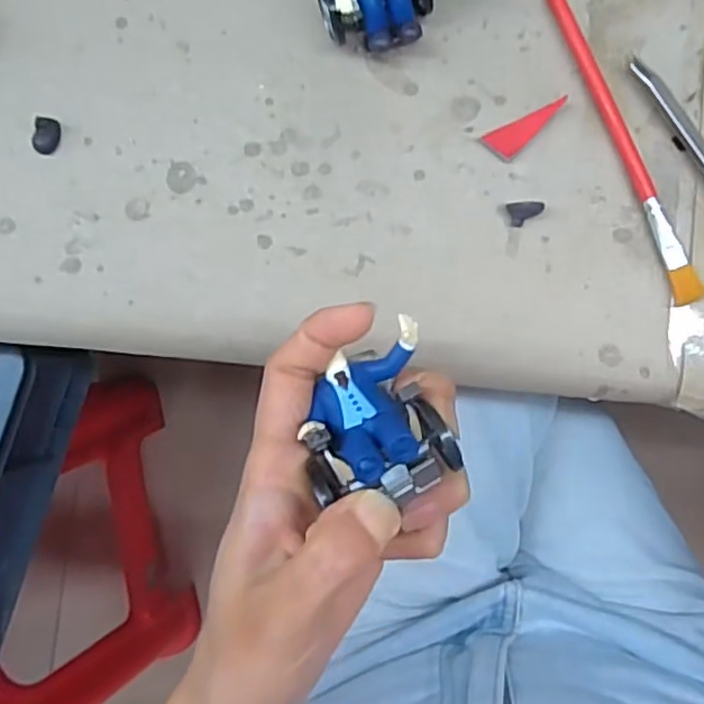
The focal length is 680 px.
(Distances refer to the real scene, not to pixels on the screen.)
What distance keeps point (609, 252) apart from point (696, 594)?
266mm

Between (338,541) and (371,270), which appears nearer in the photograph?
(338,541)

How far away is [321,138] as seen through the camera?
307mm

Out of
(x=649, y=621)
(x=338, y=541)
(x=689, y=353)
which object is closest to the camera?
(x=338, y=541)

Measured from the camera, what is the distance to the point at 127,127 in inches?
12.36

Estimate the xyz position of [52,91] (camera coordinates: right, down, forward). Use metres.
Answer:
(-0.136, -0.119, 0.314)

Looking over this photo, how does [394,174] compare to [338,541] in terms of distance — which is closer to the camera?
[338,541]

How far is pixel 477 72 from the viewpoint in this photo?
30.5 centimetres

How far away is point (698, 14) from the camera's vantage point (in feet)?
0.971

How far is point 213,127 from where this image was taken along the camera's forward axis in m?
0.312

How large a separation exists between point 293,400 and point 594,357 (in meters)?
0.143

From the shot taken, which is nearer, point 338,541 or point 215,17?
point 338,541

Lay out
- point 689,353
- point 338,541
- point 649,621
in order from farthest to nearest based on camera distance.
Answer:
point 649,621, point 689,353, point 338,541

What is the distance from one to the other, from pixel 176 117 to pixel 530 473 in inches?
11.77

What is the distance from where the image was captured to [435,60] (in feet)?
1.002

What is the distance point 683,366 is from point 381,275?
0.464ft

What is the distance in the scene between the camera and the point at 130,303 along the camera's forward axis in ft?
1.013

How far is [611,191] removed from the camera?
0.299m

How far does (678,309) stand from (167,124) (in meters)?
0.248

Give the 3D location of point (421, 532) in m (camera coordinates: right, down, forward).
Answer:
(0.025, 0.063, 0.245)

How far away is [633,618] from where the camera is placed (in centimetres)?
41.2

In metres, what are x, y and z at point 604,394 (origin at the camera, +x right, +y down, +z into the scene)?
(0.116, 0.019, 0.304)

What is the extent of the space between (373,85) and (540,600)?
30.3 centimetres
